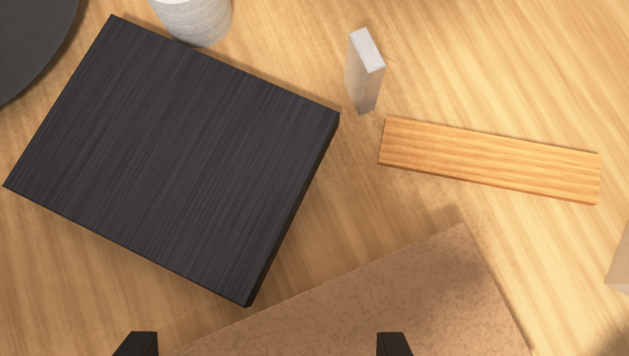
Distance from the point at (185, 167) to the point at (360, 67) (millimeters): 109
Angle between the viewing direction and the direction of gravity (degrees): 13
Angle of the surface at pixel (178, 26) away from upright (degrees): 1
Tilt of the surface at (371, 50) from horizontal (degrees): 0
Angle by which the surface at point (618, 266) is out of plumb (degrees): 0
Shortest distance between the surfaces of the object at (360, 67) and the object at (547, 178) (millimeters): 9
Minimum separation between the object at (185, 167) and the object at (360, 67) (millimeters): 14
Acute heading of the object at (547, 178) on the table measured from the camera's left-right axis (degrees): 12
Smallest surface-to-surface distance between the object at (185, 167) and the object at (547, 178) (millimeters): 27
